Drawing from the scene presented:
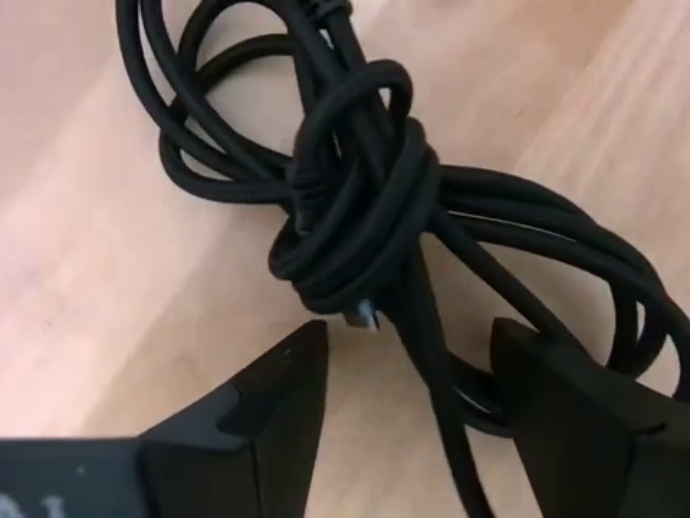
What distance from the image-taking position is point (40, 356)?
0.11 metres

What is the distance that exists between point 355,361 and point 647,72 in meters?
0.10

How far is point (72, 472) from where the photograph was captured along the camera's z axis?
0.04 meters

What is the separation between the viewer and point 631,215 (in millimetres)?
106

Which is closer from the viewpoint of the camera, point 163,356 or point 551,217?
point 551,217

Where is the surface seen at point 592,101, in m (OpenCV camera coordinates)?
(0.059, -0.037, 0.107)

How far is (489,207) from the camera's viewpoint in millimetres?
89

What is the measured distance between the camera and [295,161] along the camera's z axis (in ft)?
0.27

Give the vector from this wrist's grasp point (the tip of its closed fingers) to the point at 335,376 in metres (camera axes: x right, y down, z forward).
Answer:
(-0.017, 0.007, 0.000)

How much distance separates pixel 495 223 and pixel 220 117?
6.1 centimetres

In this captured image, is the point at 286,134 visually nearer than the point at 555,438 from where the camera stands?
No

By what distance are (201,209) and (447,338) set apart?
65mm

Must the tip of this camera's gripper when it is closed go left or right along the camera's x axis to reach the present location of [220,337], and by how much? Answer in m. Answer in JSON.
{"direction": "left", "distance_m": 0.044}

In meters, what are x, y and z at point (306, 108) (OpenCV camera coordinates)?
(-0.008, -0.030, 0.095)

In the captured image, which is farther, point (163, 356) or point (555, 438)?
point (163, 356)

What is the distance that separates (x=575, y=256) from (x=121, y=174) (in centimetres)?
10.2

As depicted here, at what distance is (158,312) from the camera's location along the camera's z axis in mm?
111

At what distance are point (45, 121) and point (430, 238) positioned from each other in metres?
0.10

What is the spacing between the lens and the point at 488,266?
0.09 m

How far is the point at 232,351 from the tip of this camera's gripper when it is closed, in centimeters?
4.1

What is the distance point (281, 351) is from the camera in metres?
0.09

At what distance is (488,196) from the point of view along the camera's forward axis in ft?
0.29

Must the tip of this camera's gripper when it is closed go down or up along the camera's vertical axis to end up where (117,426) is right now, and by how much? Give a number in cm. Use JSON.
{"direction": "down", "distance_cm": 1.9}

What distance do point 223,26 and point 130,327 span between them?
0.245 ft

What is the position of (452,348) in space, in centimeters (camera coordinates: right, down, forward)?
(2.5, 2.1, 10.8)
